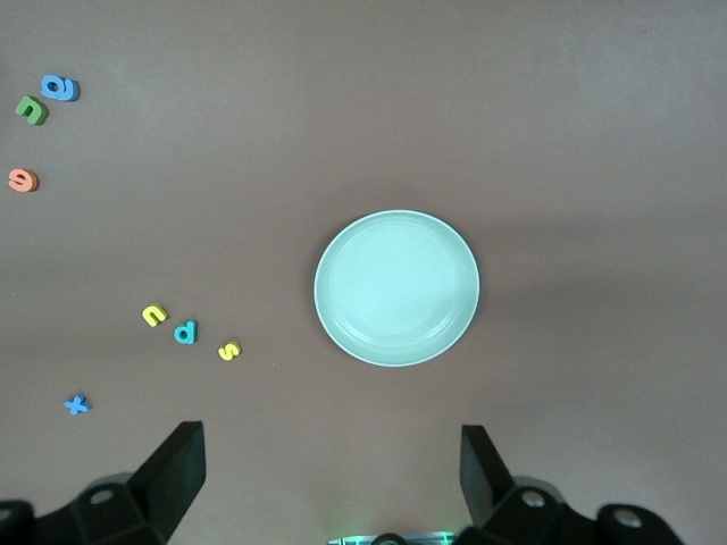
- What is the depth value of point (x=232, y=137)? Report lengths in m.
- 0.498 meters from the camera.
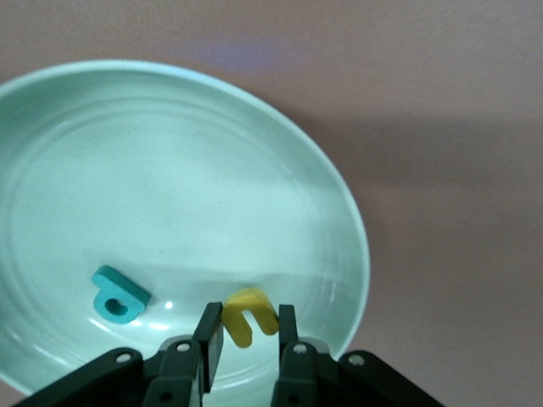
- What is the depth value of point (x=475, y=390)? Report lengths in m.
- 0.223 meters from the camera.
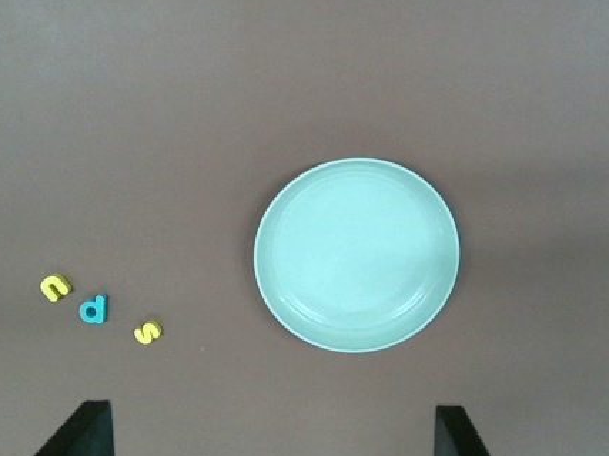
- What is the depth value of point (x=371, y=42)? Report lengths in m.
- 0.501 meters from the camera.
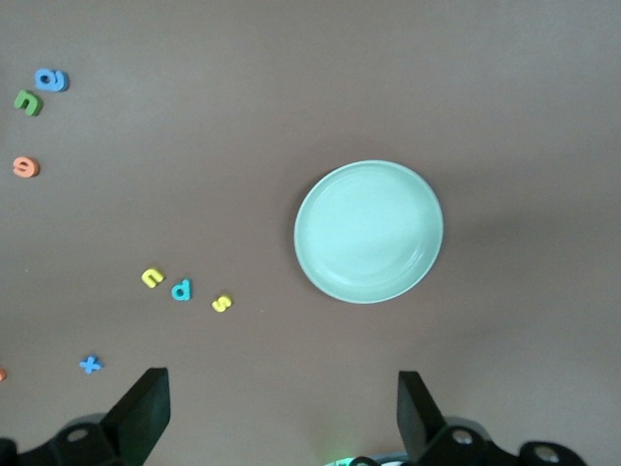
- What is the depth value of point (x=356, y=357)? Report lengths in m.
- 0.604 meters from the camera.
